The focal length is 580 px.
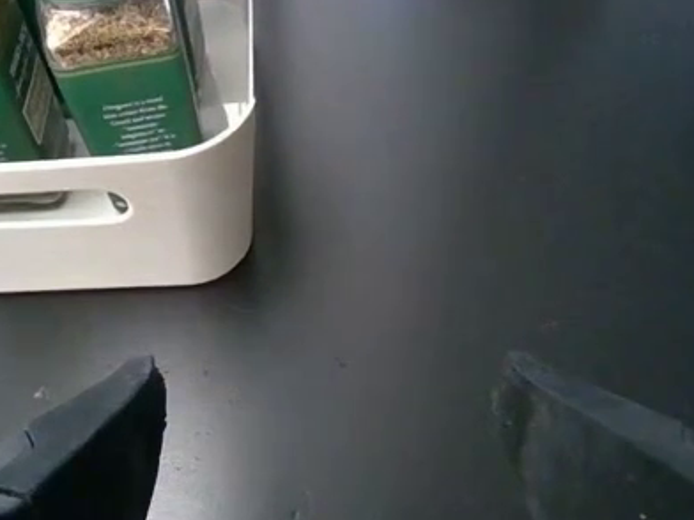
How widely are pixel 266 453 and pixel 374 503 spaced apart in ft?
0.128

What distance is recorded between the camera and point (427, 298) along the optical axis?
23.0 centimetres

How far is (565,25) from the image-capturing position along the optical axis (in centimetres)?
32.8

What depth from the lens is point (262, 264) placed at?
0.233 m

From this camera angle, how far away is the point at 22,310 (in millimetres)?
213

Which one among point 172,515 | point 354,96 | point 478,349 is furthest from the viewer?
point 354,96

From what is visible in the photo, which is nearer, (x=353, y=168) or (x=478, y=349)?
(x=478, y=349)

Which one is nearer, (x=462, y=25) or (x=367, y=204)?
(x=367, y=204)

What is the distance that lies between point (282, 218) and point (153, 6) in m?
0.101

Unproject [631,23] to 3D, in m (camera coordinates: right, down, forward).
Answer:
(0.150, -0.126, 0.331)

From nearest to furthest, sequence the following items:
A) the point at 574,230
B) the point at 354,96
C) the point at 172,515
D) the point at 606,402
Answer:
the point at 606,402 → the point at 172,515 → the point at 574,230 → the point at 354,96

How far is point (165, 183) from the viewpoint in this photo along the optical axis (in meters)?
0.161

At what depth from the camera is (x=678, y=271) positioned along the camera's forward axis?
0.805 feet

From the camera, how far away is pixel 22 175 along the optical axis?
0.483 ft

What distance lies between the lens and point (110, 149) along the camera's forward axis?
0.199 m

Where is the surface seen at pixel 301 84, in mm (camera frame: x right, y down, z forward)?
(-24, -88, 292)

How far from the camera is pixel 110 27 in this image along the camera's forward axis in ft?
0.547

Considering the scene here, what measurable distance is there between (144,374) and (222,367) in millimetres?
121

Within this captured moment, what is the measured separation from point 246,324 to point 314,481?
2.50 inches

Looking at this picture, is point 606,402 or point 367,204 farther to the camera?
point 367,204

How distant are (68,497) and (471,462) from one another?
0.160 meters

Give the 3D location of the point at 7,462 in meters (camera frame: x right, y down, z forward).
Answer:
(-0.038, 0.023, 0.060)

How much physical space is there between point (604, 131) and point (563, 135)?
0.019 meters
